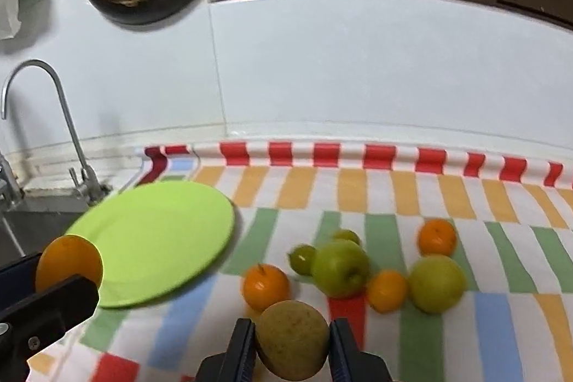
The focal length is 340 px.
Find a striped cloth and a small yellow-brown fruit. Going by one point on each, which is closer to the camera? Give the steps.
Striped cloth: pixel (561, 333), depth ≈ 22.6 cm
Small yellow-brown fruit: pixel (291, 330), depth ≈ 10.9 cm
Compare the depths: 10.9 < 22.6
Answer: small yellow-brown fruit
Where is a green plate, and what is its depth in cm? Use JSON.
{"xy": [157, 234], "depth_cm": 37.1}
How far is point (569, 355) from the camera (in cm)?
20.7
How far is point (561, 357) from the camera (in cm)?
20.7
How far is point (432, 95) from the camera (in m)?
0.405
